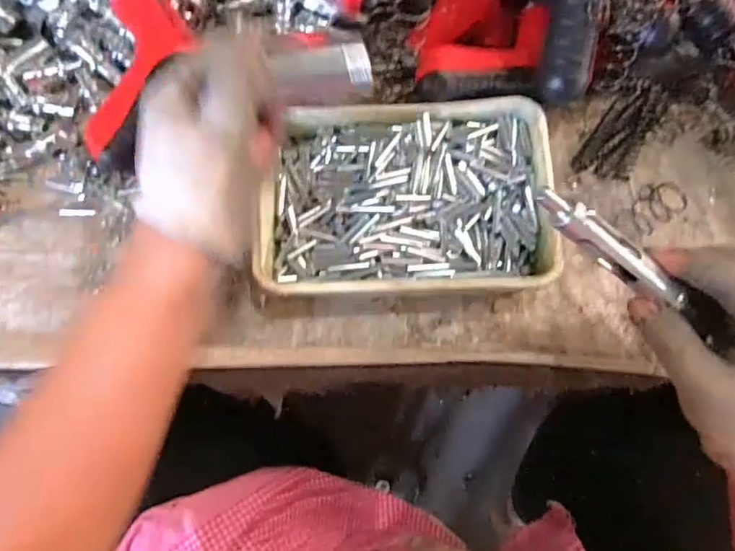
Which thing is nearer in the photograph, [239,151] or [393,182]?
[239,151]

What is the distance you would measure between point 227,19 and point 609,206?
0.329m

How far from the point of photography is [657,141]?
0.433 metres

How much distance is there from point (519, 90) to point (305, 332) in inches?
9.09

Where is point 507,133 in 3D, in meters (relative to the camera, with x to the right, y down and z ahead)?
(0.100, -0.102, 0.406)

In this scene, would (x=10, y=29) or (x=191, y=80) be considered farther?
(x=10, y=29)

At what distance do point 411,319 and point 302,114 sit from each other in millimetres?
163

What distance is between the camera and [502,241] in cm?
38.7

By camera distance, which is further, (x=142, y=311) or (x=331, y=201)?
(x=331, y=201)

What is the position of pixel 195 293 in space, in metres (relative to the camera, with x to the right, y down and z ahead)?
(-0.090, 0.009, 0.298)

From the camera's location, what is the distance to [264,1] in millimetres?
465

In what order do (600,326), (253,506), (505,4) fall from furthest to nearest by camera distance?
1. (253,506)
2. (505,4)
3. (600,326)

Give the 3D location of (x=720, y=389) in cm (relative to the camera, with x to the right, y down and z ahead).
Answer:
(17.6, 5.7, 28.4)

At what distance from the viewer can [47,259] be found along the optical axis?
0.420m

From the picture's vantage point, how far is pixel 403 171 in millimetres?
389

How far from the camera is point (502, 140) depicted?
40.5 centimetres

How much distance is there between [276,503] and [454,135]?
0.363m

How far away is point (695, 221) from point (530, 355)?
16.0 cm

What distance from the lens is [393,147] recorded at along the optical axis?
39.6cm

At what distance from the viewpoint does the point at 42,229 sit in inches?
16.75

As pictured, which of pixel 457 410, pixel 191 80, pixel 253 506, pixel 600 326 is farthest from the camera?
pixel 457 410

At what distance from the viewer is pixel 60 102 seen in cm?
44.3

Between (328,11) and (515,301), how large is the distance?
273 millimetres
